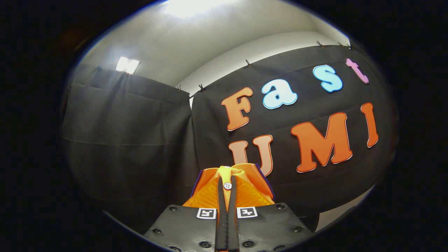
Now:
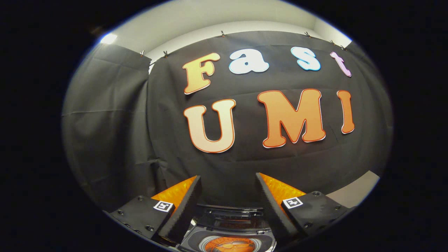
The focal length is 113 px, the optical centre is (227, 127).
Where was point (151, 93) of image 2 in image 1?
[198, 129]
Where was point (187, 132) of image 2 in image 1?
[232, 162]
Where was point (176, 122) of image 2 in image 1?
[222, 154]
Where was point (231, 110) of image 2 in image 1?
[269, 144]
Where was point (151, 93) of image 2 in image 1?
[197, 130]
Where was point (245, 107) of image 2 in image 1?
[280, 140]
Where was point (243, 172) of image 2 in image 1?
[278, 191]
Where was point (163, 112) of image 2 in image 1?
[211, 146]
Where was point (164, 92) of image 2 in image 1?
[210, 130]
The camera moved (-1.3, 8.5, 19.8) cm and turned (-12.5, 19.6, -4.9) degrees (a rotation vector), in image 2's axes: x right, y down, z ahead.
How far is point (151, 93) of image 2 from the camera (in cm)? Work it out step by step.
In image 1: (197, 130)
Lens distortion: too large to triangulate
Depth ≈ 75.2 cm
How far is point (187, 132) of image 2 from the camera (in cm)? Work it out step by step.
In image 1: (232, 162)
Lens distortion: too large to triangulate
Depth ≈ 69.5 cm
